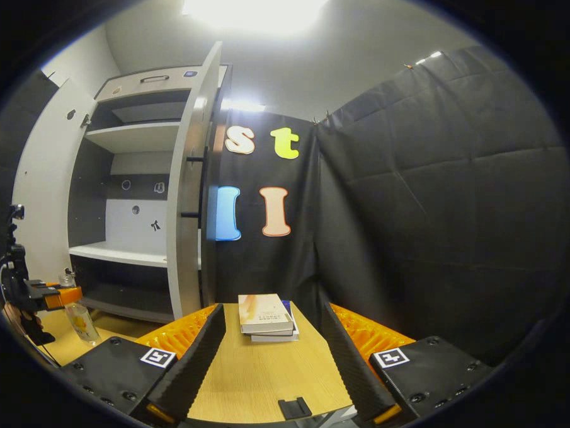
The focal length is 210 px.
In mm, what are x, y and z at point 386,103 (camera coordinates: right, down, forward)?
(504, -611, 749)

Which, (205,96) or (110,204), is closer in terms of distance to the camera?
(205,96)

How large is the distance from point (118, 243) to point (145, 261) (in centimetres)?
40.5

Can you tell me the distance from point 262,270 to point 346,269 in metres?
0.45

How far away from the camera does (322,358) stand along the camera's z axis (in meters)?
0.47

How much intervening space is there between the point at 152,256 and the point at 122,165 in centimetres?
52.9

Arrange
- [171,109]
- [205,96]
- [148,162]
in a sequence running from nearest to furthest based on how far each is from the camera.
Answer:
[205,96], [171,109], [148,162]

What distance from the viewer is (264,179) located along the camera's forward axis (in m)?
1.17

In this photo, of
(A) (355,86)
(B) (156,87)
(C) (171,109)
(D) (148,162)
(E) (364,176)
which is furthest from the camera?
(A) (355,86)

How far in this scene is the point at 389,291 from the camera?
71.2 centimetres

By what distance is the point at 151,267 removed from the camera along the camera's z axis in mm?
670

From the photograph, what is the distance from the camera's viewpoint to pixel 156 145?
24.75 inches

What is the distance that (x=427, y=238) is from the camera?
58.8cm

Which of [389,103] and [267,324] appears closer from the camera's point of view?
[267,324]

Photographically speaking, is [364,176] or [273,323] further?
[364,176]

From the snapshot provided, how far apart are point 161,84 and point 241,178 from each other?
734 millimetres

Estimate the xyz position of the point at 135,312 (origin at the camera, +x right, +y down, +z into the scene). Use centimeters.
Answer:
(-46.7, 35.0, 42.7)

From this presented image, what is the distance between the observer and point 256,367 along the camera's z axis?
1.369 ft

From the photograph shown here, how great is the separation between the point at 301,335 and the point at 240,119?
1406 millimetres

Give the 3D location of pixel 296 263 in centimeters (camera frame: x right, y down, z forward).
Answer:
(7.1, 33.7, 118.0)

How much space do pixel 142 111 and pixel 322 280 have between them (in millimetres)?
1335

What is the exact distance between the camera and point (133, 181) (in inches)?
26.41

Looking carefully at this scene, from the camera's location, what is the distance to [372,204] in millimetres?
870
